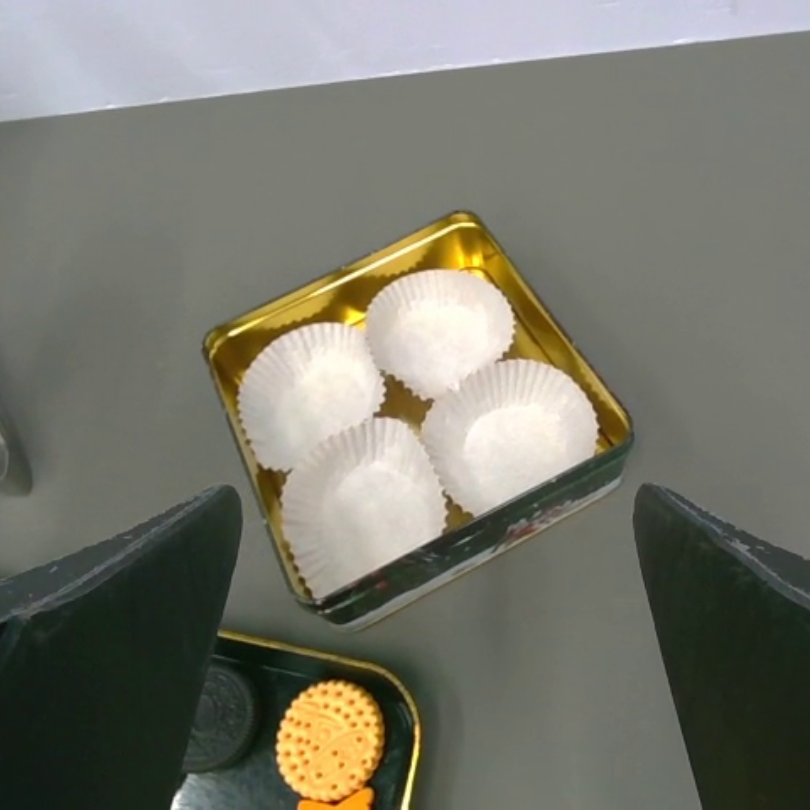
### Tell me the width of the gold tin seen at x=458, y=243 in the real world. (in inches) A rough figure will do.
~7 in.

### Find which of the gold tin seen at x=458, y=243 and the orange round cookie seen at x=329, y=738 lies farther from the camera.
The gold tin.

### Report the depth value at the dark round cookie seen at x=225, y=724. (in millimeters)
~298 mm.

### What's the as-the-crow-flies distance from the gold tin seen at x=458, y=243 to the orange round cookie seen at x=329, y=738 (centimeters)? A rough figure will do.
~27 cm.

